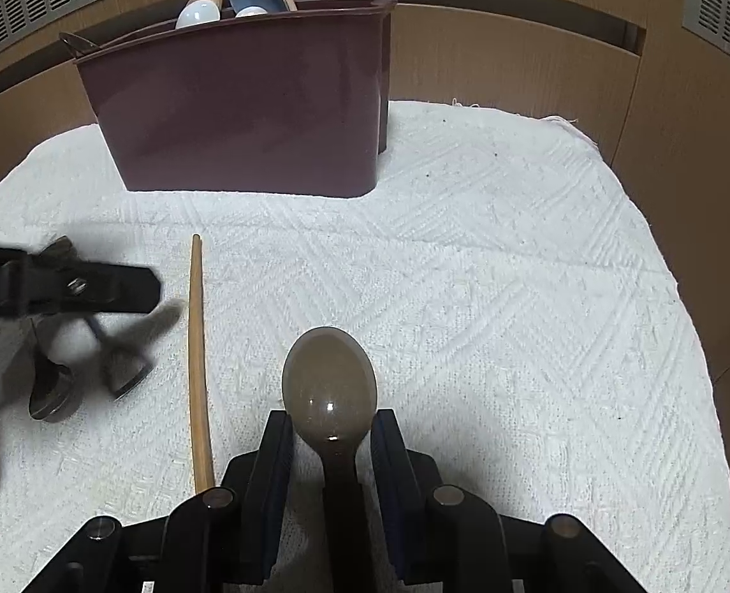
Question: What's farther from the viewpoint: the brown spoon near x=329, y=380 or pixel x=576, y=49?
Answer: pixel x=576, y=49

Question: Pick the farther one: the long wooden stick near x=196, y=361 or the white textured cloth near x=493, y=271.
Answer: the white textured cloth

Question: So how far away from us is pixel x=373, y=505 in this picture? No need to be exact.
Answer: 11 cm

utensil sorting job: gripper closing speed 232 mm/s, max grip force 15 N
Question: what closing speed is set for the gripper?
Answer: 232 mm/s

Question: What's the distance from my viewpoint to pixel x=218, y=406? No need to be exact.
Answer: 13 cm

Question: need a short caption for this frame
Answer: Gripper reaching for a spoon

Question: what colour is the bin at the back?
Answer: dark maroon

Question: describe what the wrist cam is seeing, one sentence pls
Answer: A black gripper is positioned around a spoon on a white textured cloth, with a wooden stick and metal utensils to the left and a plastic bin behind.

